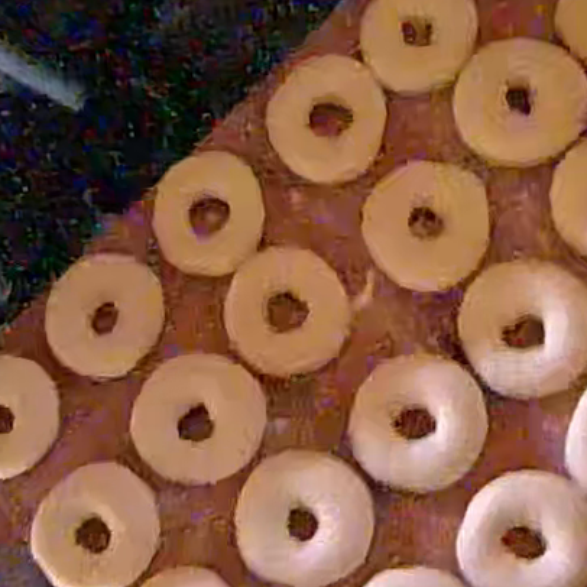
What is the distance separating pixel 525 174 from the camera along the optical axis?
2.215 ft

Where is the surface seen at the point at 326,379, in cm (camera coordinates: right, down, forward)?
(2.3, 6.1, 66.9)

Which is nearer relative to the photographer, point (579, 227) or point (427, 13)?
point (579, 227)

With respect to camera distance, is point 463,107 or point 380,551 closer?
point 380,551

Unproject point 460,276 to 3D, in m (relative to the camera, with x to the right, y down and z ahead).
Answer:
(0.116, -0.011, 0.669)

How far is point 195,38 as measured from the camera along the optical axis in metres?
0.738

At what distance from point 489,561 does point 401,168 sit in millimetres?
282

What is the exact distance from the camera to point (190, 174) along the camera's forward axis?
28.31 inches

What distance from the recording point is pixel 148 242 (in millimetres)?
716

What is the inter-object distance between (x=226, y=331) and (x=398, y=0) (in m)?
0.280

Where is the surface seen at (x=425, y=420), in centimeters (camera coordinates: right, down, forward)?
(9.0, 8.6, 64.3)

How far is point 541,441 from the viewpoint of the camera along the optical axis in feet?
2.055

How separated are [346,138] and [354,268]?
101 millimetres

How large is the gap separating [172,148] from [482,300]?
0.835 ft

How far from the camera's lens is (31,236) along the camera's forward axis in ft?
2.286

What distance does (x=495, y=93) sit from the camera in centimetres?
69.7

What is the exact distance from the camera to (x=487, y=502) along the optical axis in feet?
2.044

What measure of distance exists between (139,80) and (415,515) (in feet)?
1.236

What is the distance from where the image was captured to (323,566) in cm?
63.6

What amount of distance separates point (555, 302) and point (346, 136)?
0.195m
